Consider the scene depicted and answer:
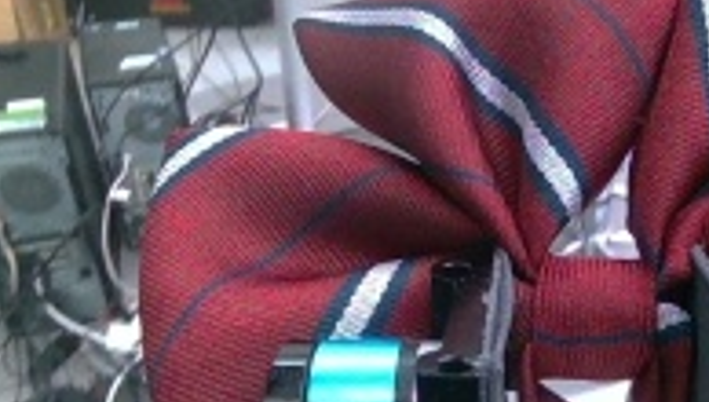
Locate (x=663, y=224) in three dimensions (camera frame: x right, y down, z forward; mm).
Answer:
(38, 3, 94)

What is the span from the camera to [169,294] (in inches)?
4.01

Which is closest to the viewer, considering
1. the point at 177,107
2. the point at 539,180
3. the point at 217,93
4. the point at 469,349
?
the point at 469,349

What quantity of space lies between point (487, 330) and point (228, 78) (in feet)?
7.454

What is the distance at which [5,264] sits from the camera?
1.339 metres

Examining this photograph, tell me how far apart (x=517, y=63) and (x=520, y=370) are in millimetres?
38

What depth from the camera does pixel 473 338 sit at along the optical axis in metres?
0.078

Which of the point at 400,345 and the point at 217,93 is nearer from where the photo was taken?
the point at 400,345

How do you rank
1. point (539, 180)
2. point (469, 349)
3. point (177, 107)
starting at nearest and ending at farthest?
point (469, 349)
point (539, 180)
point (177, 107)

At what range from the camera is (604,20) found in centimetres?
9.5

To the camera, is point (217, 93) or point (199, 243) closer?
point (199, 243)

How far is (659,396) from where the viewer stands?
93mm

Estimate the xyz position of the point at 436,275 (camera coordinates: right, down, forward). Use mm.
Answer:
(10, 9, 96)

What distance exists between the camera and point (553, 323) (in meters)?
0.094

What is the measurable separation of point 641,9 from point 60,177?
1.303m

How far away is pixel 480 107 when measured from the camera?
0.325 ft

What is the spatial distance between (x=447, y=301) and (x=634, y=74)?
0.036 m

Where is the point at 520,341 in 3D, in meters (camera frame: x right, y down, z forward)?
(0.020, 0.017, 0.094)

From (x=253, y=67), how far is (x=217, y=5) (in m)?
0.356

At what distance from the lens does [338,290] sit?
0.099 m

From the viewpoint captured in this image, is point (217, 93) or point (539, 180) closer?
point (539, 180)

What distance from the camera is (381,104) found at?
0.338 ft

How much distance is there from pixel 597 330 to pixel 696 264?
1.4cm
